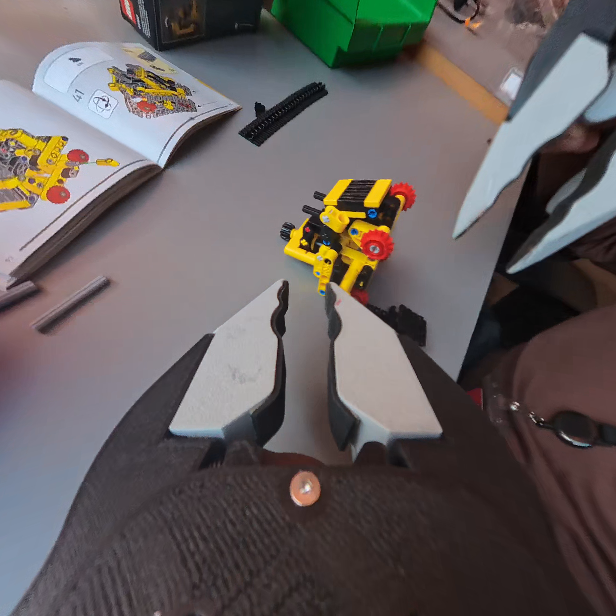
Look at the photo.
- Tell me the depth offset from the open instruction booklet at pixel <100, 116> to the long black track at pixel <283, 111>.
- ~78 millimetres
- In three-dimensional space, how far apart are the open instruction booklet at pixel <100, 116> and the green bin at pixel <350, 27>?
- ~291 millimetres
- Estimate, in the real 3D scene, the distance from pixel <424, 416> to the long black track at pixel <283, 111>.
- ~307 millimetres
- Report the depth value at the black box at pixel <186, 20>.
- ~247 millimetres
- Report the point-to-point distance between the black box at pixel <186, 20> and the grey table at pixel <200, 233>.
- ~235 millimetres
- Guess how far the green bin at pixel <350, 27> is from the lens.
- ~295 millimetres
- Determine the additional camera distance of pixel <459, 122> over pixel <156, 395>.
- ~329 millimetres
- How far away from the viewer does pixel <230, 266> sit?
- ~179 millimetres
